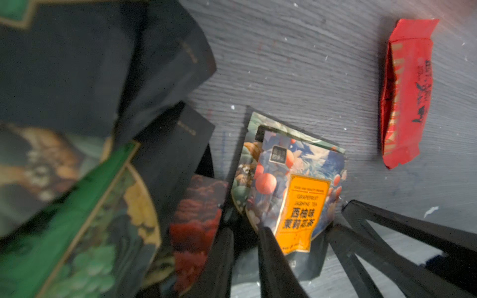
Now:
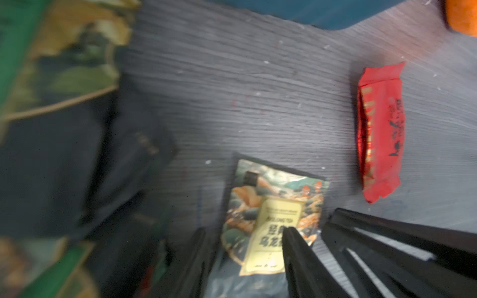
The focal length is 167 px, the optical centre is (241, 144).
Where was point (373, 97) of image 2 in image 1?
[403, 55]
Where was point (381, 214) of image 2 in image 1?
[397, 184]
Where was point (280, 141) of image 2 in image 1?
[305, 94]
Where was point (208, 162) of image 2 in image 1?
[233, 107]
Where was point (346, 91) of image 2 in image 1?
[373, 49]
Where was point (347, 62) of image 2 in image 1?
[377, 17]
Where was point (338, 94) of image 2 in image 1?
[365, 51]
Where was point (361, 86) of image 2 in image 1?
[391, 42]
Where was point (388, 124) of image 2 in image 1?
[414, 86]
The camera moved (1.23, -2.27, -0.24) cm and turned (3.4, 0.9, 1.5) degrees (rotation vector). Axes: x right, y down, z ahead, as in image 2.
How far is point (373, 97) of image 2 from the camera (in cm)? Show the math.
In image 1: (403, 55)
Lens distortion: small, but non-square pixels can throw off triangulation
Depth ≈ 12.8 cm
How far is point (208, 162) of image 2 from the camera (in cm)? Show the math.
In image 1: (233, 107)
Lens distortion: small
Without the rotation = (233, 107) rotated by (-3.4, -0.9, -1.5) degrees = (230, 117)
Disparity in y = 117 − 162 = -45 px
Pixels from centre = 117 − 144 = -27 px
Depth = (focal length × move down − pixels from centre × move ahead) ÷ disparity = (167 × (-2.27) − (-27) × (-0.24)) ÷ (-45) = (-379.09 − 6.48) ÷ (-45) = -385.57 ÷ (-45) = 8.6 cm
